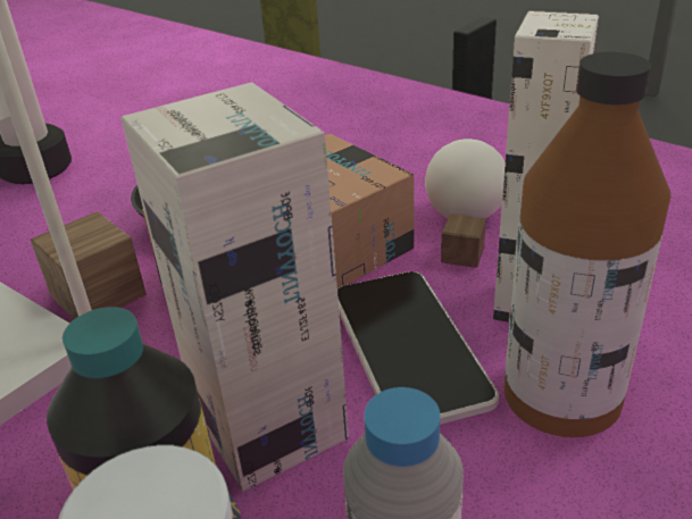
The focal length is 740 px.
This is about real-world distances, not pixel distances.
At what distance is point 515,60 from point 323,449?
0.238 meters

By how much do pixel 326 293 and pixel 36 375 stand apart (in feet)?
0.702

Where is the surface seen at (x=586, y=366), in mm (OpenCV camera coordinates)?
(125, 56, 381)

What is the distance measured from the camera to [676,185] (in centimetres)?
63.3

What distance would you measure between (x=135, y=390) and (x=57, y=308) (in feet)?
0.867

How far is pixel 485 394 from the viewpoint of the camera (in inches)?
17.02

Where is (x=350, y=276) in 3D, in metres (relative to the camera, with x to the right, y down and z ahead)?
(0.003, 0.013, 0.540)

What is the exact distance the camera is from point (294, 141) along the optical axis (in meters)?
0.306

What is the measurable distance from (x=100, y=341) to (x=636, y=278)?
9.73 inches

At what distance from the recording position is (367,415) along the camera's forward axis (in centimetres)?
29.0

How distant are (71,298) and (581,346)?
1.094 ft

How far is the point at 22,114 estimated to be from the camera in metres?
0.390

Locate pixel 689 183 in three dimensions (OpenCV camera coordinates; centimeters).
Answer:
(29.6, -6.6, 63.5)

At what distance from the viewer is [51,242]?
51.5cm

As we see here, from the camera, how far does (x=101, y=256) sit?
50.6cm

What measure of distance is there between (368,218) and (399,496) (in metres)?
0.269

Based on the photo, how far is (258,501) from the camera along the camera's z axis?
38.9 centimetres

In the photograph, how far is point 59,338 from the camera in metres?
0.483
